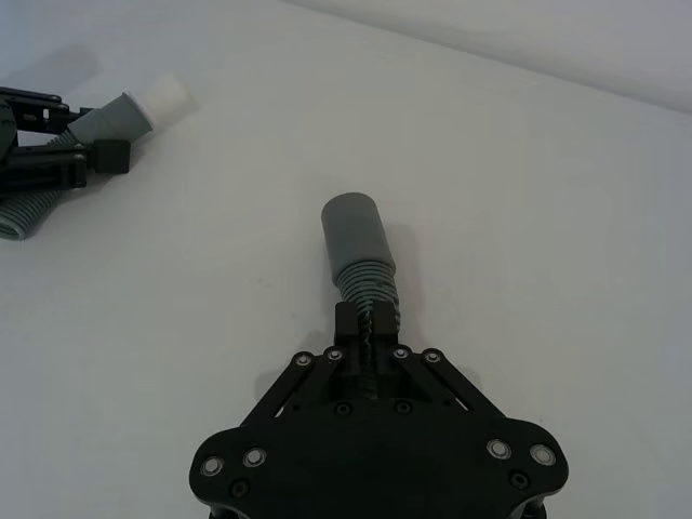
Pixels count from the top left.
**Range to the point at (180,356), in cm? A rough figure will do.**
I'd say 22 centimetres.

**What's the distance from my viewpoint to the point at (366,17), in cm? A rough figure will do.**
Close to 38 centimetres.

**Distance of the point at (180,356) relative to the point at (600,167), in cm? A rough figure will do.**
28 centimetres or so.

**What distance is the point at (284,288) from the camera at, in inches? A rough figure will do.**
Somewhere near 9 inches.

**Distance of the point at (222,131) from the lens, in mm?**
300 millimetres.

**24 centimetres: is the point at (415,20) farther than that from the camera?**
yep

